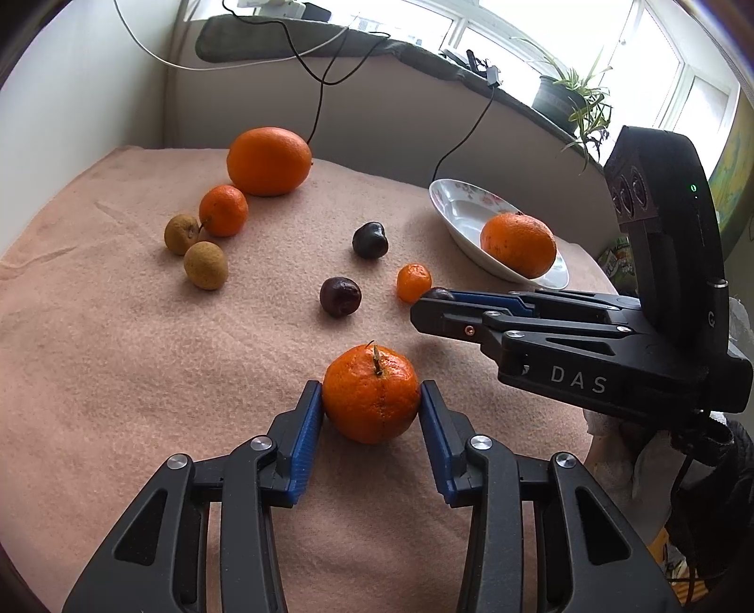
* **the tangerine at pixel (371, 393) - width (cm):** 3.8
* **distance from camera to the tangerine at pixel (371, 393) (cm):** 10.1
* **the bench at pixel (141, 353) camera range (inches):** 4.3
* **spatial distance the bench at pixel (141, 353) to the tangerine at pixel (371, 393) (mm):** 115
